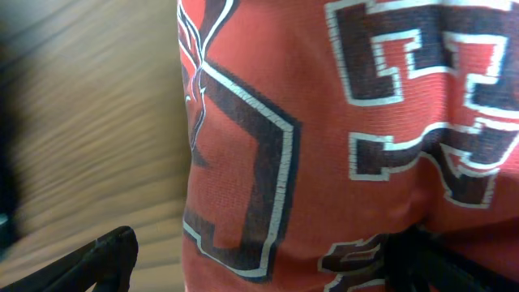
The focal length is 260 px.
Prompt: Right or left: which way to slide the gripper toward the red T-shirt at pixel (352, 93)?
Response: I'd say right.

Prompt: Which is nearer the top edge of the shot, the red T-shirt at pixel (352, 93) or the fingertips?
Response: The red T-shirt at pixel (352, 93) is nearer the top of the shot than the fingertips.

